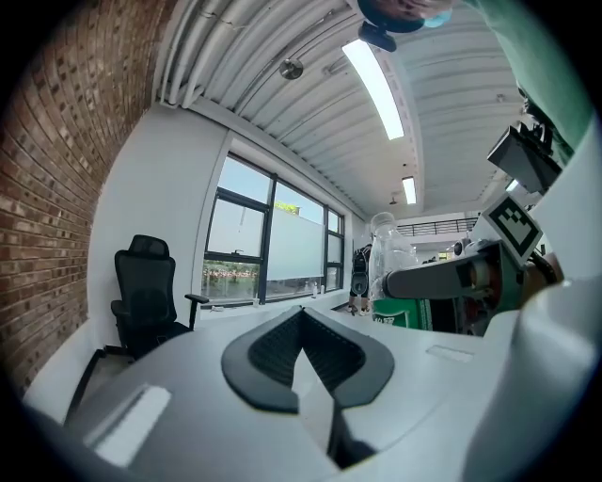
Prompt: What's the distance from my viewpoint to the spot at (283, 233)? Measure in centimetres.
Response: Depth: 245.1 centimetres.

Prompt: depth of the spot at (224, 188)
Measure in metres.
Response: It's roughly 1.689 metres from the lens.

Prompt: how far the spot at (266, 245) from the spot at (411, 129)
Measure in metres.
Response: Approximately 2.582 metres.

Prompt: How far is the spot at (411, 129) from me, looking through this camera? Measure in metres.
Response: 1.252 metres or so.

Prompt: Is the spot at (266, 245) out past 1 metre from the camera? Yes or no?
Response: yes

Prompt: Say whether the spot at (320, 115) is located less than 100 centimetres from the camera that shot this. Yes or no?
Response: no

